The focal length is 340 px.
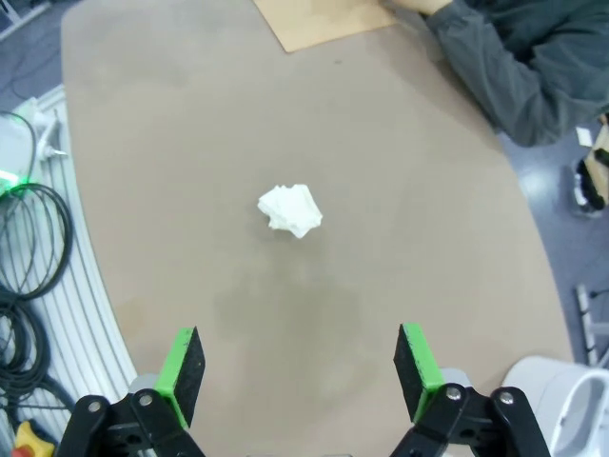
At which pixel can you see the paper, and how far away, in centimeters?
[290, 210], 38.9 centimeters

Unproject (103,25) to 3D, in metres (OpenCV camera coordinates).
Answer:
(-0.348, -0.365, 0.443)

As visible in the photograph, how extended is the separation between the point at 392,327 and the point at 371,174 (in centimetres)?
19.6

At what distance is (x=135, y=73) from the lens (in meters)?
0.433

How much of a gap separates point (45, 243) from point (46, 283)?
7.6 cm

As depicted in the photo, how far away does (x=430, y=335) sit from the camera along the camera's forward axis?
414mm

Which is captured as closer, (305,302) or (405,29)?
(305,302)

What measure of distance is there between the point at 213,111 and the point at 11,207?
1.584 feet

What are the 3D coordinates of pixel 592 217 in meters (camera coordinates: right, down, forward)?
(1.598, -0.107, 1.445)

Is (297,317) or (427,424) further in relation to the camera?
(297,317)

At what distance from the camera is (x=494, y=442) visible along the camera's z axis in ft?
0.259

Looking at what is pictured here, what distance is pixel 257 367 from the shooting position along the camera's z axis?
15.49 inches

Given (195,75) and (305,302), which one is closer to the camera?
(305,302)

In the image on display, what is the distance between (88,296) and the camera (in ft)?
1.713

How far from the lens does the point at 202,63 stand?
441mm

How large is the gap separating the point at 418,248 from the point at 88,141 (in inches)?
18.92

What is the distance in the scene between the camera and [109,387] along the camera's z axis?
0.498 m

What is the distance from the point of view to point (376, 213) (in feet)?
1.407
